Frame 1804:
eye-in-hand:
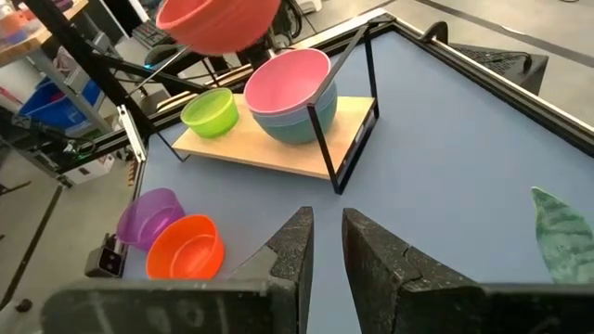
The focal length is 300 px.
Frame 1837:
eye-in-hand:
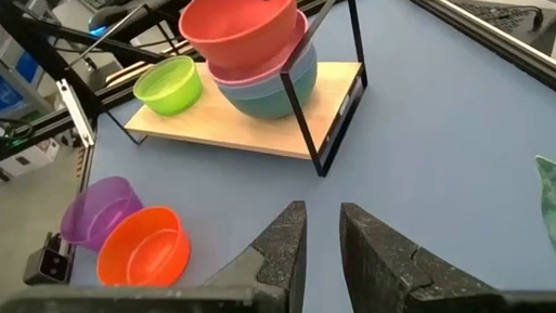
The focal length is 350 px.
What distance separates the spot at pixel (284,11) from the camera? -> About 1.2 feet from the camera.
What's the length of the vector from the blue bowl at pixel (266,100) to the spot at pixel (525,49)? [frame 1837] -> 1.2 feet or so.
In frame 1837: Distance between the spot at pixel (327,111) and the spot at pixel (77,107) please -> ~1.8 feet
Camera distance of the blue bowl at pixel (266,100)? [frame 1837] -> Looks like 1.5 feet.
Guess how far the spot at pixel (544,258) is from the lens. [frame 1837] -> Around 1.1 feet.
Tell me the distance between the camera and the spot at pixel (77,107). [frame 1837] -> Somewhere near 2.5 feet.
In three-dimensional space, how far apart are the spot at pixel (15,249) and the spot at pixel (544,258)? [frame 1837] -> I'd say 8.2 feet.
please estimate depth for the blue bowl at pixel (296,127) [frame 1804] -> I'd say 1.5 feet.
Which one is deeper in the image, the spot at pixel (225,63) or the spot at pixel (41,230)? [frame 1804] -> The spot at pixel (41,230) is deeper.
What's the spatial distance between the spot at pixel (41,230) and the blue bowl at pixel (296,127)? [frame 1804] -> Somewhere around 8.9 feet.
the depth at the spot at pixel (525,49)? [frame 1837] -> Around 1.6 feet.
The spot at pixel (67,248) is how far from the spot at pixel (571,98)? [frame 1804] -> My estimate is 10.4 feet.
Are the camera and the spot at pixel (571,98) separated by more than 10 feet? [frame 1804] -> No.
